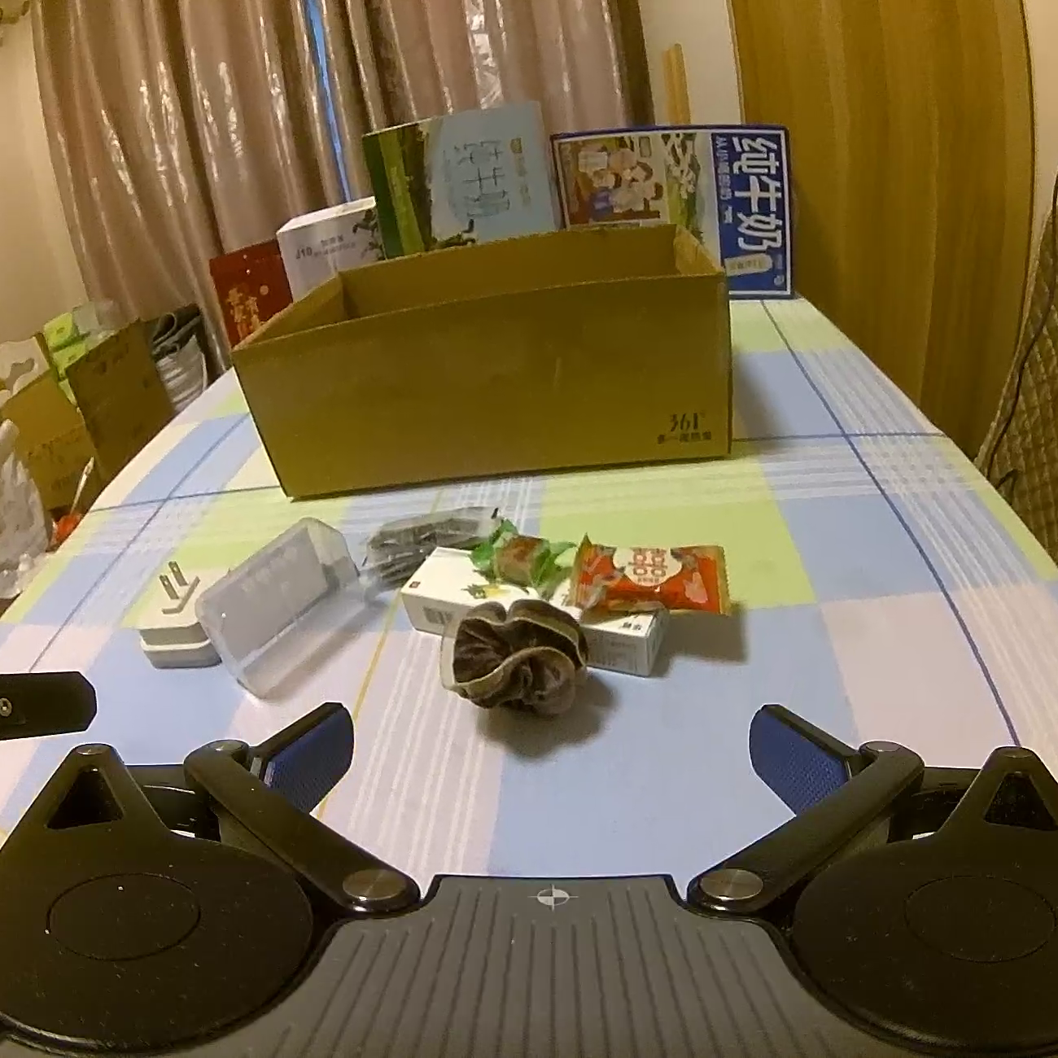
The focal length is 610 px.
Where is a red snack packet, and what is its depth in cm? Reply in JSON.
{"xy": [609, 578], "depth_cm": 25.9}
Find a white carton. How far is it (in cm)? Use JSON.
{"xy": [320, 244], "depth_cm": 62.9}
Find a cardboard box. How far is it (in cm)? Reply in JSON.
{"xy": [583, 347], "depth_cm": 35.9}
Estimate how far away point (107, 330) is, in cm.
119.3
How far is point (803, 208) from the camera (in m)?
0.683
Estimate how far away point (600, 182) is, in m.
0.619
